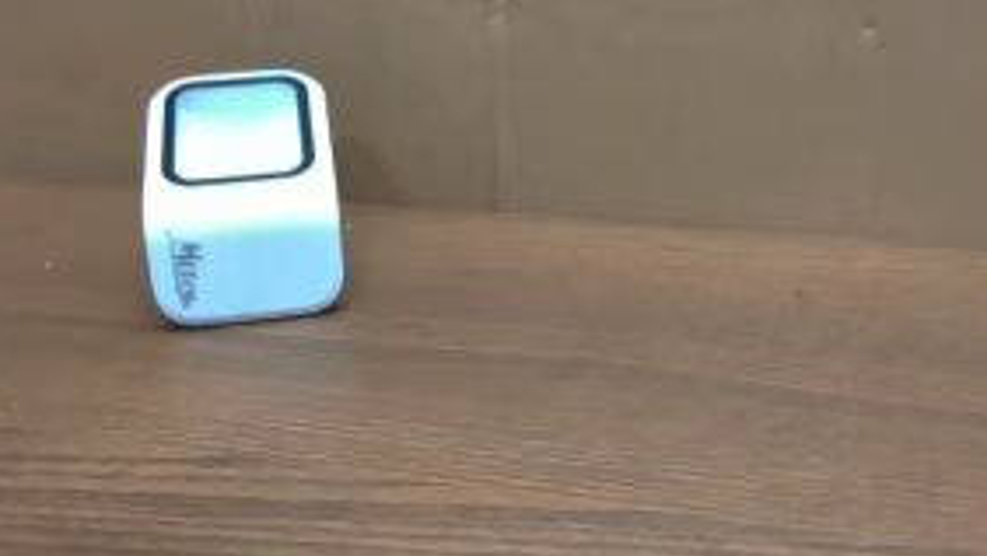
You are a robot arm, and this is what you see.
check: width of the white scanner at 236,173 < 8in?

Yes.

